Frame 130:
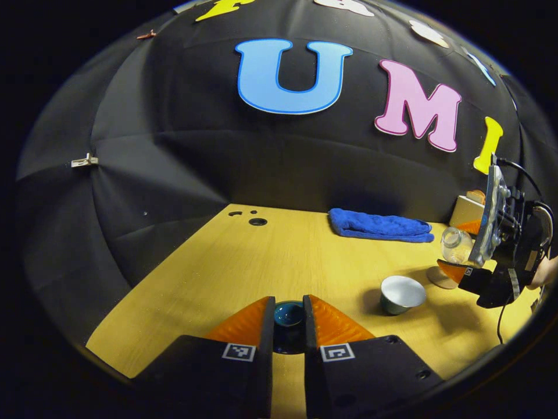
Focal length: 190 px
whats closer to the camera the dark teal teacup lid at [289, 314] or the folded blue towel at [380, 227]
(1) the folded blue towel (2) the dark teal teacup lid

2

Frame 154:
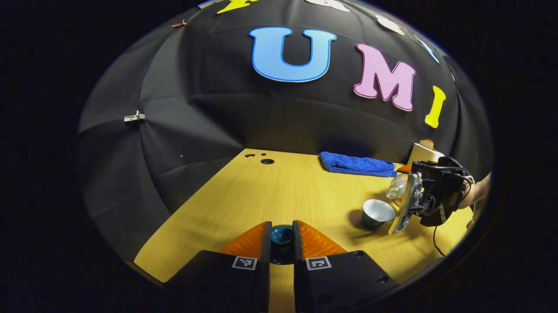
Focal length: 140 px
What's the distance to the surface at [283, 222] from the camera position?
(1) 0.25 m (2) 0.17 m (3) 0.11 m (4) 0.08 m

1

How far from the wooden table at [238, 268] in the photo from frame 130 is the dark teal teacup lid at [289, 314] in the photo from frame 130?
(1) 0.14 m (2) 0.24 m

2

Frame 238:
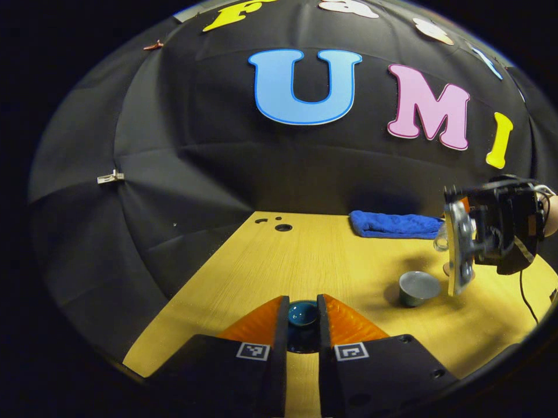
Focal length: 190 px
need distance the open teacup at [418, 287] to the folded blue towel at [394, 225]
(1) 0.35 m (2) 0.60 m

1

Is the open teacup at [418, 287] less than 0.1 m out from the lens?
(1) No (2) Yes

1

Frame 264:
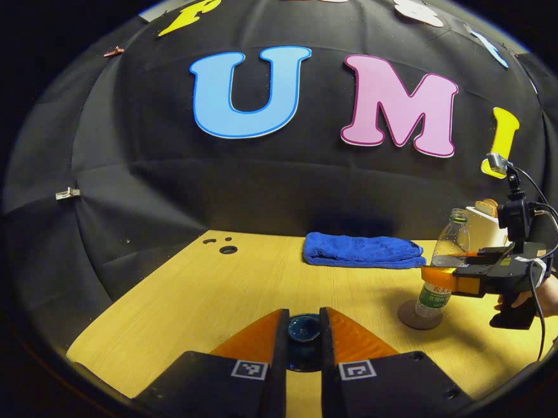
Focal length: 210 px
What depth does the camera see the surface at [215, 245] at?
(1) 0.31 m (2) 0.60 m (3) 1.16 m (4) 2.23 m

2

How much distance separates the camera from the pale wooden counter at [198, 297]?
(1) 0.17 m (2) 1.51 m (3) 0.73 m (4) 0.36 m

4

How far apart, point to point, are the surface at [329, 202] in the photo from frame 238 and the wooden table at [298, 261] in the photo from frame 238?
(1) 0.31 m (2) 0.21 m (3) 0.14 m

1

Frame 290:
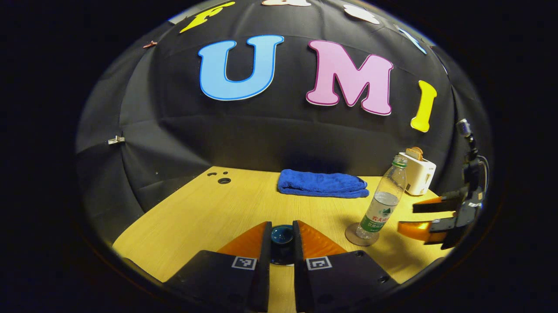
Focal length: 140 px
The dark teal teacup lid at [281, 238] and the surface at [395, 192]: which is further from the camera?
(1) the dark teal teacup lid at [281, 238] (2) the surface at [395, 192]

2

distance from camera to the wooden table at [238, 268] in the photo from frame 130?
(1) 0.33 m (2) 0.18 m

1

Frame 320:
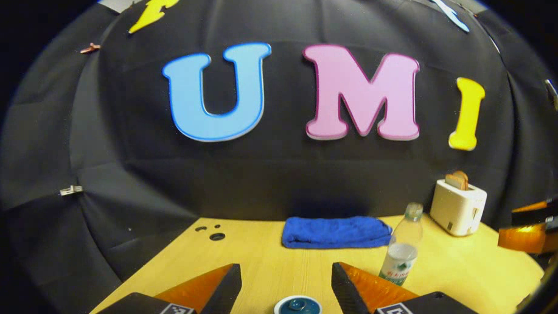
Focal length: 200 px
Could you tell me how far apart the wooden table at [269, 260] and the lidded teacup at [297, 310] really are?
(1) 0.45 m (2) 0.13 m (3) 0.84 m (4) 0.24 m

4

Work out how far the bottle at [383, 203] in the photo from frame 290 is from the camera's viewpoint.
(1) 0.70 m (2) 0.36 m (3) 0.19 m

3

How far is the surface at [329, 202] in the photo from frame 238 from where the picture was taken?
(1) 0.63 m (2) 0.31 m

1

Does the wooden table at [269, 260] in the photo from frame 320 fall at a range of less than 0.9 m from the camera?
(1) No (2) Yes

2

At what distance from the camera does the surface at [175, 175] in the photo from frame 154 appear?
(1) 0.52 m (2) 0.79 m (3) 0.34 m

1

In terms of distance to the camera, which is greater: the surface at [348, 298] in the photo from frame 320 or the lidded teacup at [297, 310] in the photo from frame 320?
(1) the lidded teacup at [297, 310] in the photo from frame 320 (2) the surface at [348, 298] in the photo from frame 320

1

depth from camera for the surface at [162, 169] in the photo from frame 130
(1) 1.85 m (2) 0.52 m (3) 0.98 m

2

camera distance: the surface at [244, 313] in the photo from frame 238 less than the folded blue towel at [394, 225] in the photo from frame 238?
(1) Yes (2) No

1

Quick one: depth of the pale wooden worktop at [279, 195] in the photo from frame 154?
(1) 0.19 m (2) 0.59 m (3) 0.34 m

3

